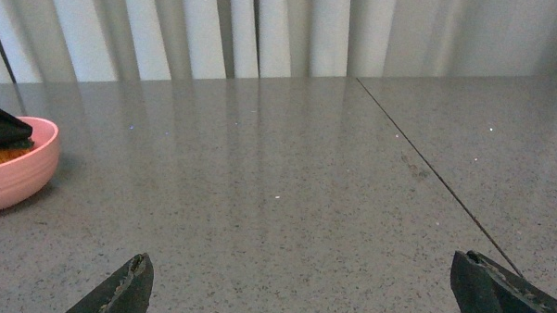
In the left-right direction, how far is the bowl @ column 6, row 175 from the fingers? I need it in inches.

left 8.4 in

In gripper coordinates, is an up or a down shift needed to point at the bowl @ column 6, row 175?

down

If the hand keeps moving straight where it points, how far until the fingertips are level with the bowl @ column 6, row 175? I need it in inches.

approximately 7.0 in

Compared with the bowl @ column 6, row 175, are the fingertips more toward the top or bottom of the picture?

bottom

